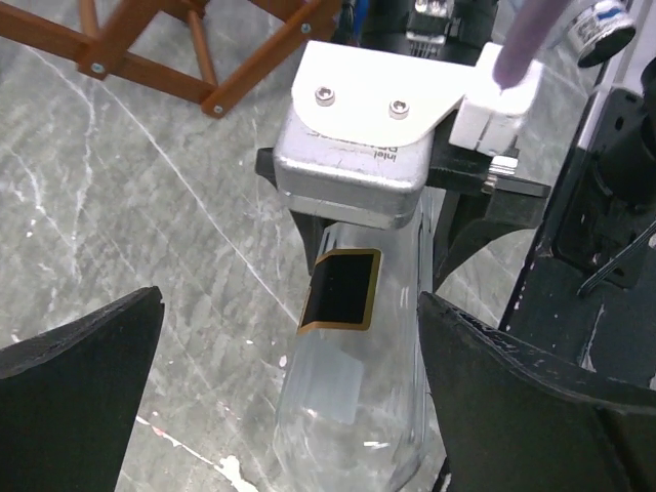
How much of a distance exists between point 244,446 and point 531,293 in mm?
252

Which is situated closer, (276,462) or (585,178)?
(276,462)

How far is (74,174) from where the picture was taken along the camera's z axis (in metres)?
0.364

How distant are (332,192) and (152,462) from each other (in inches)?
10.49

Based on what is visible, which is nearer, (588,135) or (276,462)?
(276,462)

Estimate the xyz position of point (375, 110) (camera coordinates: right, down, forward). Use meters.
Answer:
(0.012, -0.035, 0.116)

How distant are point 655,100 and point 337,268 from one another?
258 mm

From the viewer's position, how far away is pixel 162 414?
0.305 metres

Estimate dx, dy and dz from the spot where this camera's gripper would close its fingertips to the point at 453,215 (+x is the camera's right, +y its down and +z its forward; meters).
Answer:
(0.072, -0.033, 0.064)

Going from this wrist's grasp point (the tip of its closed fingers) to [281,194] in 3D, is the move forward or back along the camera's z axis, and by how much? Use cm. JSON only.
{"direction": "back", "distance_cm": 1.8}

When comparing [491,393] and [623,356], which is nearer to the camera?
[491,393]

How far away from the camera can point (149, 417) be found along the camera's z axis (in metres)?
0.304

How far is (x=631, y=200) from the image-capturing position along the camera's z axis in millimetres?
380

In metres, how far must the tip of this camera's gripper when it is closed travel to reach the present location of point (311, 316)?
0.066

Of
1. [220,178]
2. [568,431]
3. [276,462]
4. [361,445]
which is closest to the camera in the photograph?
[568,431]

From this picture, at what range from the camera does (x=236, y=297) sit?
0.340 meters

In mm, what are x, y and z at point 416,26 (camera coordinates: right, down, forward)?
(35, -88, 179)

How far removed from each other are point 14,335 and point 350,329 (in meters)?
0.267

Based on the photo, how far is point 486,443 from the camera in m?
0.094

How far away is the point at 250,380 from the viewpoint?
0.320 m

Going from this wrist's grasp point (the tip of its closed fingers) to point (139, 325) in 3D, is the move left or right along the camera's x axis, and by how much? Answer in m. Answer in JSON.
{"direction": "left", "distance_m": 0.042}

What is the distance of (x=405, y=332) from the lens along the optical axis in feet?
0.694

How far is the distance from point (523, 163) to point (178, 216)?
0.309 m

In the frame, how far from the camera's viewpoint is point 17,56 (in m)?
0.401

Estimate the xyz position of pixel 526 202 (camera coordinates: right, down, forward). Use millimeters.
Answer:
(74, -16, 168)

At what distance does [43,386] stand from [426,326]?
10.3 centimetres

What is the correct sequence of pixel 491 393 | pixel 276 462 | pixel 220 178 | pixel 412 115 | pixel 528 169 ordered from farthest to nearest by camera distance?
1. pixel 528 169
2. pixel 220 178
3. pixel 276 462
4. pixel 412 115
5. pixel 491 393
